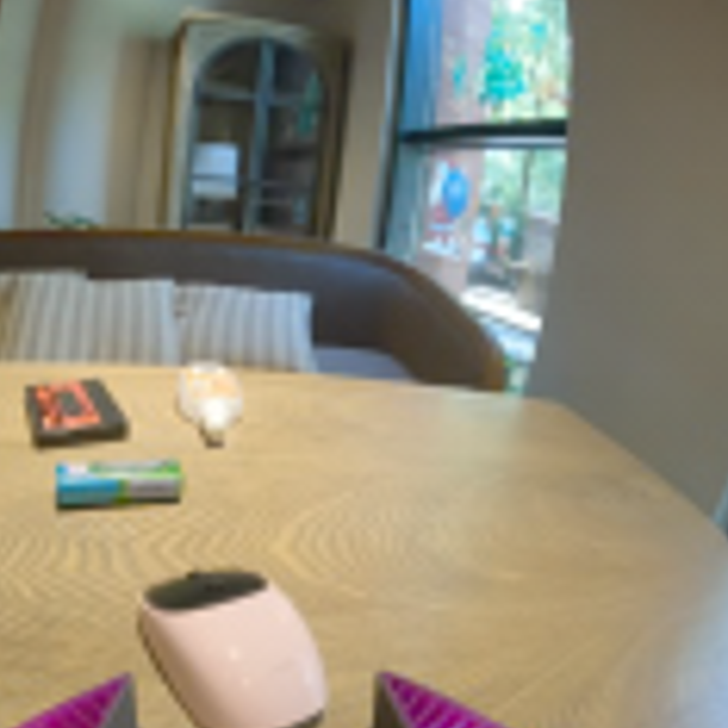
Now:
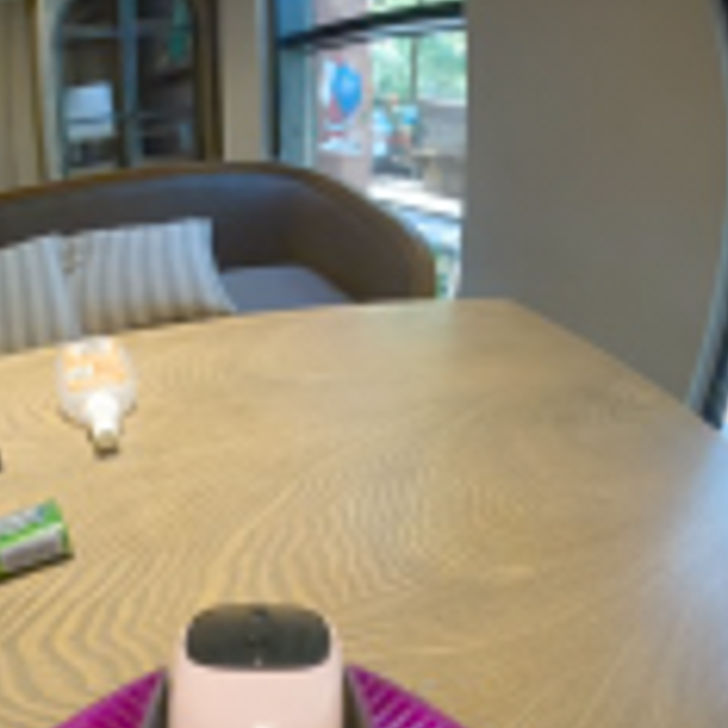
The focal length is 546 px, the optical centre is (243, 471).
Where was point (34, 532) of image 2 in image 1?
[158, 474]
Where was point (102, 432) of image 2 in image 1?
[214, 428]
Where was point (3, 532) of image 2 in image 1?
[134, 468]
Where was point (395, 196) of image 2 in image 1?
[487, 306]
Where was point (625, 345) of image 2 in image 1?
[664, 464]
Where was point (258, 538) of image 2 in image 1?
[321, 517]
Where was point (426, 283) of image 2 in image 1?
[494, 381]
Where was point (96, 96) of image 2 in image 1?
[224, 156]
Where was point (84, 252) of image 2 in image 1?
[194, 300]
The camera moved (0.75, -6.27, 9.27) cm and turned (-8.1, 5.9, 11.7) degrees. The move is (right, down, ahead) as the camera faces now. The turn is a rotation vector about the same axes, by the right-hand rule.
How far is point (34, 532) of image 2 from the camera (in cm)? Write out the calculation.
In image 1: (158, 474)
Lens distortion: too large to triangulate
Depth ~ 25.5 cm
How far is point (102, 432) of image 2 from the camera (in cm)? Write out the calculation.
In image 1: (214, 428)
Lens distortion: small
Without the rotation = (214, 428) rotated by (8.1, -5.9, -11.7) degrees = (140, 361)
Parallax in y = 361 - 432 = -71 px
Pixels from centre = 361 - 471 = -110 px
Depth = (focal length * move down - pixels from centre * move ahead) / parallax = (546 * (-6.27) - (-110) * 9.27) / (-71) = (-3423.42 - (-1019.7)) / (-71) = -2403.72 / (-71) = 33.9 cm
